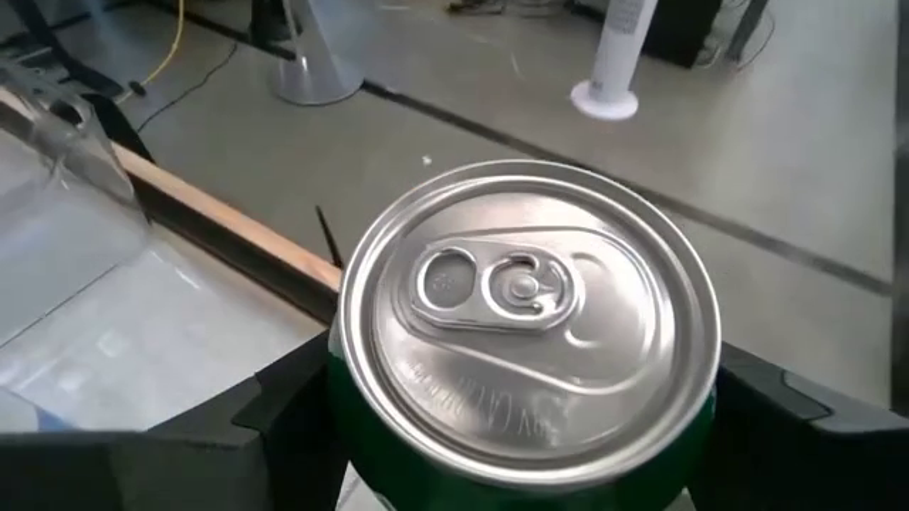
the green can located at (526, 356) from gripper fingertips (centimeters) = 3.9
